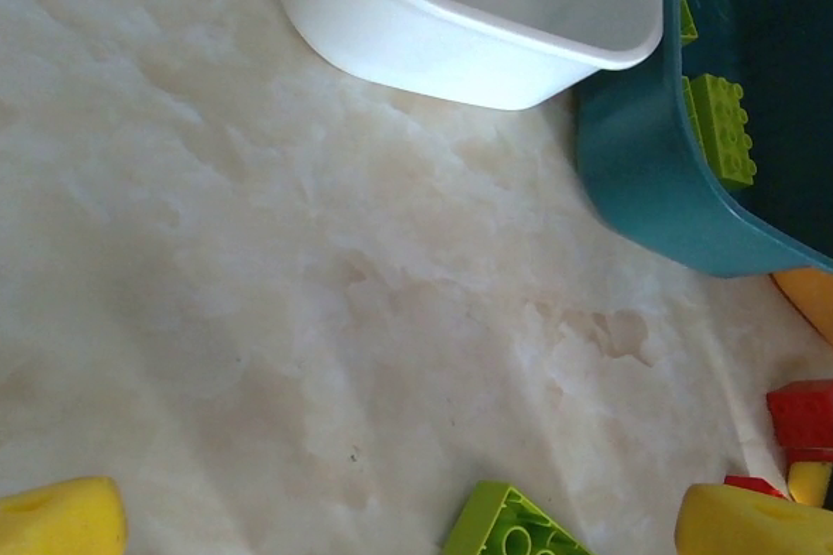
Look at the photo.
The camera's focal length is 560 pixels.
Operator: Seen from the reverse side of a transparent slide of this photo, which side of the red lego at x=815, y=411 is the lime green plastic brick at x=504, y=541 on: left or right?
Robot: Right
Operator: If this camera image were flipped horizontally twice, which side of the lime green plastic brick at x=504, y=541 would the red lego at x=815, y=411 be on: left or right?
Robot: Right
